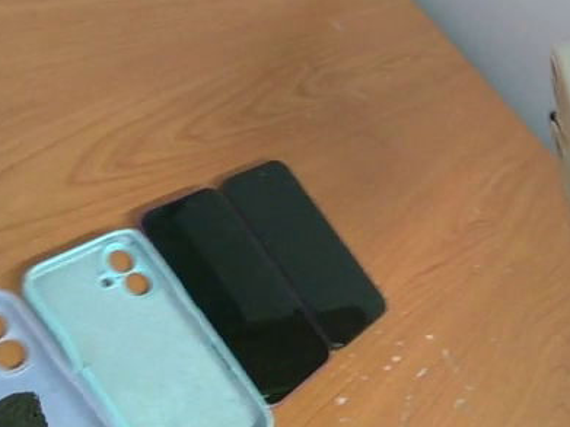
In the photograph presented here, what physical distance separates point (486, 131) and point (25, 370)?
576 millimetres

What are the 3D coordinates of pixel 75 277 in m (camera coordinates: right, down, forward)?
(-0.118, 0.036, 0.326)

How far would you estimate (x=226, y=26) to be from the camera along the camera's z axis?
1.750 feet

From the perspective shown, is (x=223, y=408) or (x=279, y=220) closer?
(x=223, y=408)

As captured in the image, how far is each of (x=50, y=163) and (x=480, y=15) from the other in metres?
0.64

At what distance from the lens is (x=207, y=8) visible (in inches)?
21.10

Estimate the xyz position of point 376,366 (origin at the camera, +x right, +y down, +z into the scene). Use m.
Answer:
(0.066, 0.109, 0.403)

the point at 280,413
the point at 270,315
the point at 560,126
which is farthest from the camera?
the point at 270,315

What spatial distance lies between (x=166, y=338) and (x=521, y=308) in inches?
13.81

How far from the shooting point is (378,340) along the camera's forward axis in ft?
1.37

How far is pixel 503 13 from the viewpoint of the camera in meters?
0.76

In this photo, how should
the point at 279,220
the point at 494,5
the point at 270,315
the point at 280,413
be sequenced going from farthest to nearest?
1. the point at 494,5
2. the point at 279,220
3. the point at 270,315
4. the point at 280,413

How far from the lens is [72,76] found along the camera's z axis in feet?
1.35

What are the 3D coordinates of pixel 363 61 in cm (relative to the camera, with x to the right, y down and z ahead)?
(8.7, -16.7, 62.8)

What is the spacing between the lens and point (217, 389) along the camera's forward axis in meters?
0.33

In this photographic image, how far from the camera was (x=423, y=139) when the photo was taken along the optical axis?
602mm

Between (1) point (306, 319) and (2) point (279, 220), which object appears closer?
(1) point (306, 319)

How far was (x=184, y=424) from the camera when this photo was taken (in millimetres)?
310

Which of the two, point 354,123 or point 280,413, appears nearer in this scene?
point 280,413

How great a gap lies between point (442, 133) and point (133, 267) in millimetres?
407

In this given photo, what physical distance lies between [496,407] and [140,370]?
28.4 cm

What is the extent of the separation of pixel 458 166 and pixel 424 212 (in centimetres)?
10.6

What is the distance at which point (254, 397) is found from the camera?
331 millimetres
